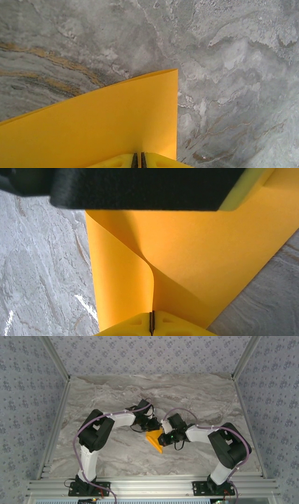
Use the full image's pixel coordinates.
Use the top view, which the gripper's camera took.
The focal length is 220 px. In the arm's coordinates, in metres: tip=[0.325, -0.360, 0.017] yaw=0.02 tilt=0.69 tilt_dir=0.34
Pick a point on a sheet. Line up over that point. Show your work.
Sheet: at (82, 132)
Where the gripper would land: (134, 162)
Offset right in the image ≈ -0.024 m
Offset up in the image ≈ 0.021 m
Image right, in the arm's axes = (cos(yaw), sin(yaw)) = (cos(0.02), sin(0.02)) = (1.000, 0.020)
Image up, in the arm's axes = (-sin(yaw), cos(yaw)) = (-0.020, 1.000)
Move = offset right × image right + offset up × image up = -0.024 × (1.000, 0.020) + 0.021 × (-0.020, 1.000) = (-0.024, 0.021) m
Goal = tip + move = (0.325, -0.360) + (-0.024, 0.021) = (0.301, -0.339) m
Length of the move = √((-0.024)² + 0.021²) = 0.032 m
Lined up already (within 0.02 m)? 0.032 ≥ 0.02, so no
